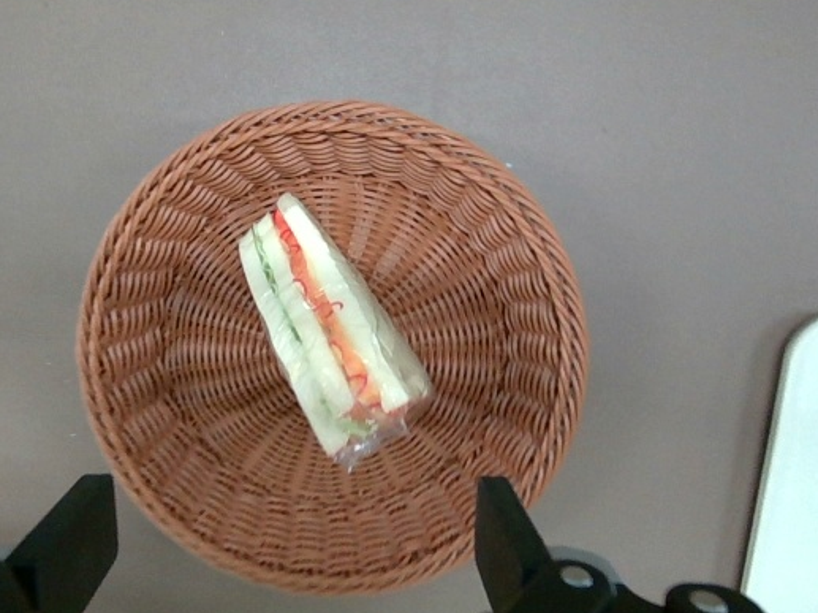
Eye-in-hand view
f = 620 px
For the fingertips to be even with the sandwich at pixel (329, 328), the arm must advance 13.7 centimeters.
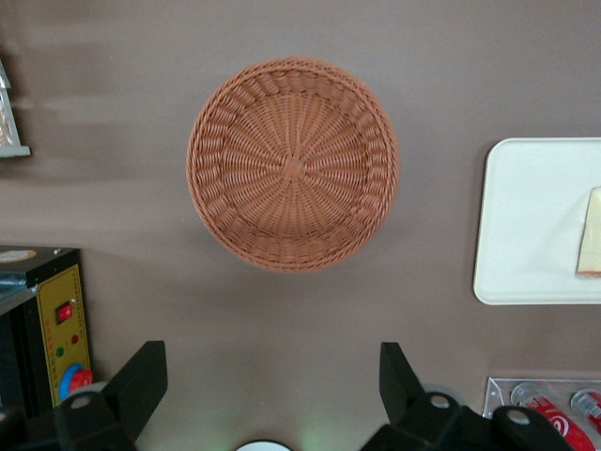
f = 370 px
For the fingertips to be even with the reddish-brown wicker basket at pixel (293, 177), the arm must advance 39.6 centimeters.
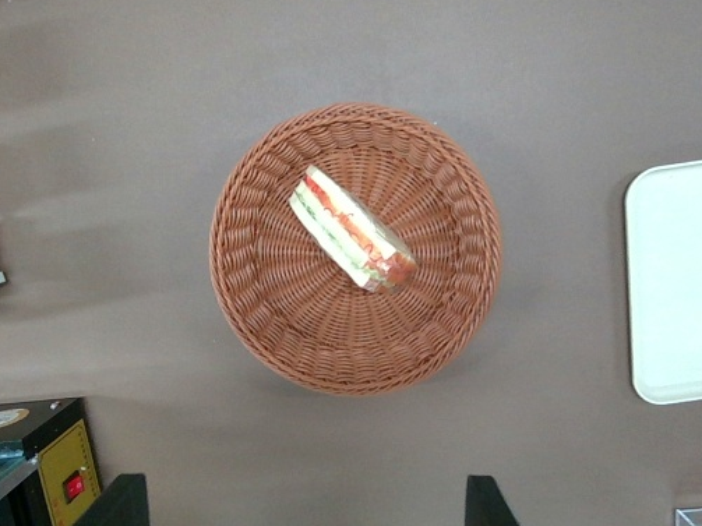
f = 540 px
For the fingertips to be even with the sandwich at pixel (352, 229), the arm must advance 34.0 centimeters.
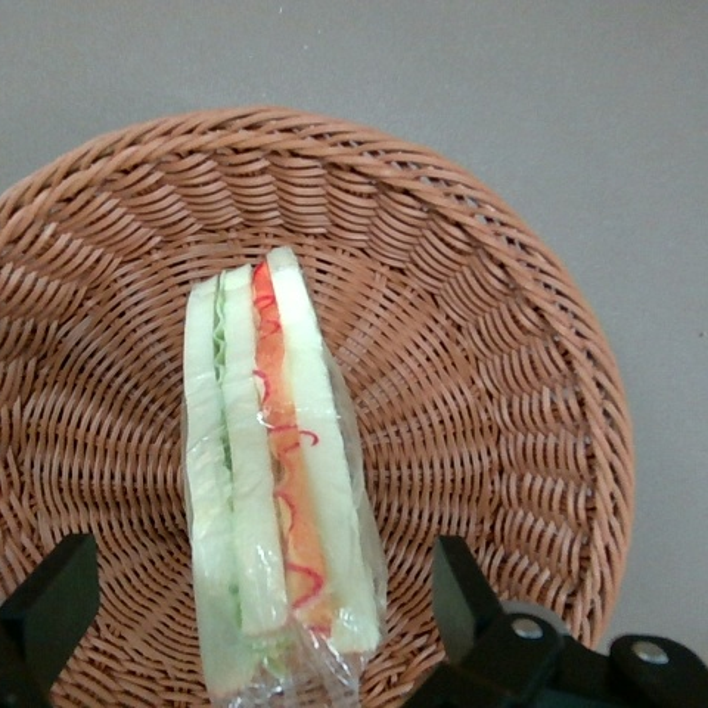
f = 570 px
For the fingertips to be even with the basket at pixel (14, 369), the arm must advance 9.0 centimeters.
